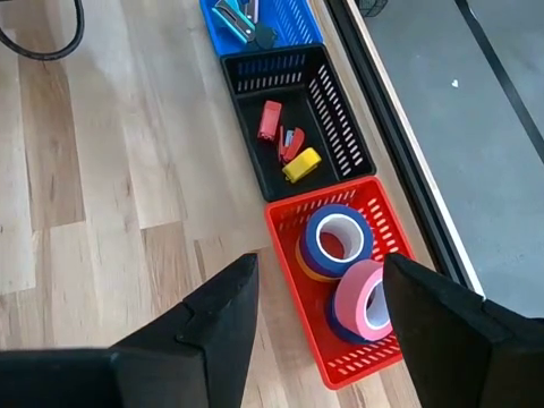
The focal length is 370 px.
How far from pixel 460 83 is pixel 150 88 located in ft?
5.468

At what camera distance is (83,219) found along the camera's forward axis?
341 mm

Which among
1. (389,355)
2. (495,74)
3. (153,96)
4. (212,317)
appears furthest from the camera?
(495,74)

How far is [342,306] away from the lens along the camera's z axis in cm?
29.2

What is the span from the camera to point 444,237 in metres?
0.377

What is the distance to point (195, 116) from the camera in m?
0.397

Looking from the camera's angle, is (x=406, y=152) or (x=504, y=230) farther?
(x=504, y=230)

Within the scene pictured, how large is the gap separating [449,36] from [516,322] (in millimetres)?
2072

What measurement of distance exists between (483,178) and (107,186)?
1525 mm

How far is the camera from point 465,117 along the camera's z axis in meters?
1.576

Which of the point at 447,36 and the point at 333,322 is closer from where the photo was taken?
the point at 333,322

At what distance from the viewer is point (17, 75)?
0.382m

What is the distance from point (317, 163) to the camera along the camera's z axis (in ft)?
1.235

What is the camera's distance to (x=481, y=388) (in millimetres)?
60

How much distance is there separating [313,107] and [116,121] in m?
0.210

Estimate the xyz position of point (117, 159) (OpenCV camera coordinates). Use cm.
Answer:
(-15.2, -4.4, 36.7)

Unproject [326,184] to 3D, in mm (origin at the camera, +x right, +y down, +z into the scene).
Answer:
(59, -21, 386)
